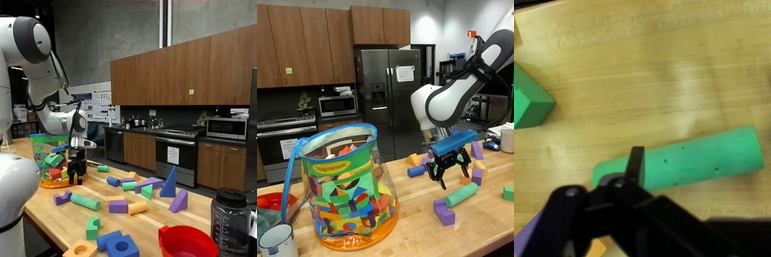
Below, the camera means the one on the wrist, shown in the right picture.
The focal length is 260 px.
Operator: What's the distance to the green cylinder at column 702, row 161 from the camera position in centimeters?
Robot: 21.5 centimeters
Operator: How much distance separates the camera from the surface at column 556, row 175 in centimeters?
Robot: 31.2 centimeters
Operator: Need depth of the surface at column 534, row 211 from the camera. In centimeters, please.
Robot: 32.9 centimeters
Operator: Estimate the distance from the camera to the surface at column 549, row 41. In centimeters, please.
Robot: 29.7 centimeters
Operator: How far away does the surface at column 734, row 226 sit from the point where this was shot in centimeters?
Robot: 8.8 centimeters
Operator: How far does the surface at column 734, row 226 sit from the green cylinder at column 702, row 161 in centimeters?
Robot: 12.8 centimeters
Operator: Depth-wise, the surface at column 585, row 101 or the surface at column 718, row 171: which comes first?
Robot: the surface at column 718, row 171
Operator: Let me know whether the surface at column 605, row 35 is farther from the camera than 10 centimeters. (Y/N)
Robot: Y
